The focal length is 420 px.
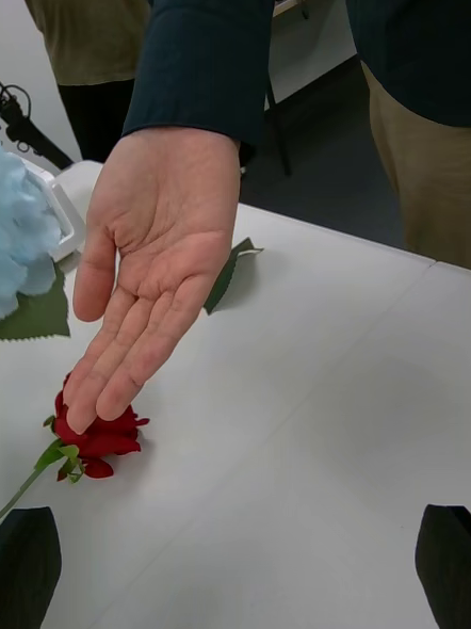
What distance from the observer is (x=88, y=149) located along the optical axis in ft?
4.79

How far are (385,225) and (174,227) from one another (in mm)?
1621

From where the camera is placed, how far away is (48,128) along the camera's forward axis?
6.740 ft

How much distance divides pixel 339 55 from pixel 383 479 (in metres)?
3.42

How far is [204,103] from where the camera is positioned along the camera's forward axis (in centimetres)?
21.9

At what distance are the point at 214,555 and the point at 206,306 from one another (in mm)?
253

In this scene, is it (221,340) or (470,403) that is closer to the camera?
(470,403)

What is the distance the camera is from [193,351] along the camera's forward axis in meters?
0.43

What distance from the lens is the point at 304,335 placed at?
15.62 inches

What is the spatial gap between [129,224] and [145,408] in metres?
0.22

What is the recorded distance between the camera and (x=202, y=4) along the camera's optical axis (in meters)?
0.22

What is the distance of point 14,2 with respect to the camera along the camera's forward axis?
5.789ft

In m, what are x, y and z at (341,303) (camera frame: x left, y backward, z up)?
(-0.103, -0.411, 0.011)

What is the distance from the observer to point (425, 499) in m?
0.27

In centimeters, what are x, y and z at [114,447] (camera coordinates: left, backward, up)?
(9.7, -33.2, -10.6)

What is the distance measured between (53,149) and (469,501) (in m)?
1.04

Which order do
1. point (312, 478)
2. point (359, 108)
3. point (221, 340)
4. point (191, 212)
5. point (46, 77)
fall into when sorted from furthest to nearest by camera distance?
point (359, 108) → point (46, 77) → point (221, 340) → point (312, 478) → point (191, 212)

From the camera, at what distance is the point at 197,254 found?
0.21 m

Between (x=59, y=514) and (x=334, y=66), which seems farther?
(x=334, y=66)

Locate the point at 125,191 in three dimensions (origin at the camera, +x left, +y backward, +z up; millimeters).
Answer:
(58, -220, 65)

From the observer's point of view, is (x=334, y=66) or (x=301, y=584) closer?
(x=301, y=584)

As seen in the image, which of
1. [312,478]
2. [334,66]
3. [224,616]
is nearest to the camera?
[224,616]

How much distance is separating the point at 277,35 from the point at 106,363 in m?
3.04
